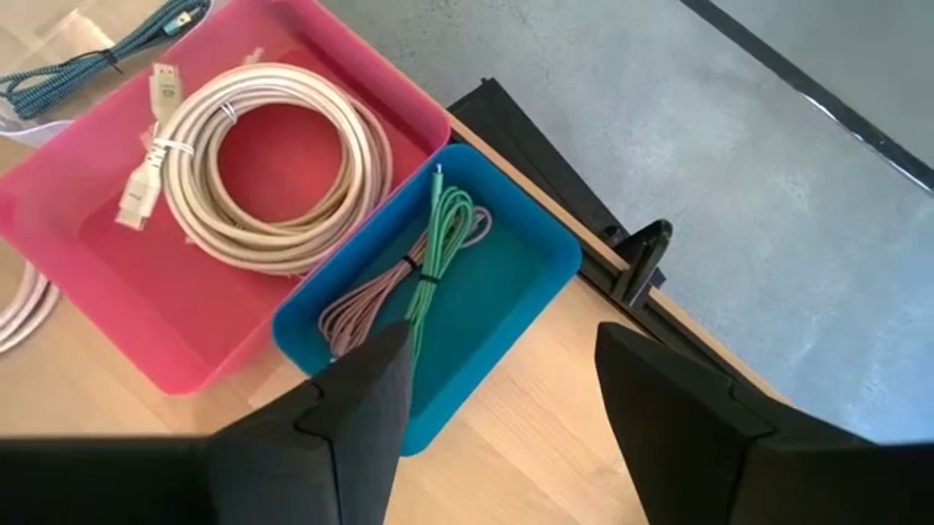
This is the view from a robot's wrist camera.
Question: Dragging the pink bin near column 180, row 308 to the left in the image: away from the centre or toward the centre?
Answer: away from the centre

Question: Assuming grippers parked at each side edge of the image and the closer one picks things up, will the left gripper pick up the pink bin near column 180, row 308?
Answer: yes

